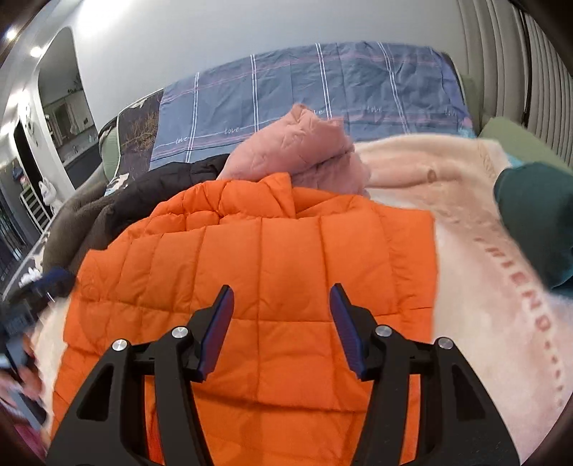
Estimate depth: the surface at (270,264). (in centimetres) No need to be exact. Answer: around 18 cm
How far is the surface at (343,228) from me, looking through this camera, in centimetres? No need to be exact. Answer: around 19 cm
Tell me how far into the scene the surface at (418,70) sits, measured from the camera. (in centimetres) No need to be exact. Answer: around 65 cm
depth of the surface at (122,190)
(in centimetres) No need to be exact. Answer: around 34 cm
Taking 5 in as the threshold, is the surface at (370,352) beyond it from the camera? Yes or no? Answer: no
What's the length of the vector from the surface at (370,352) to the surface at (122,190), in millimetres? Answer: around 457 mm
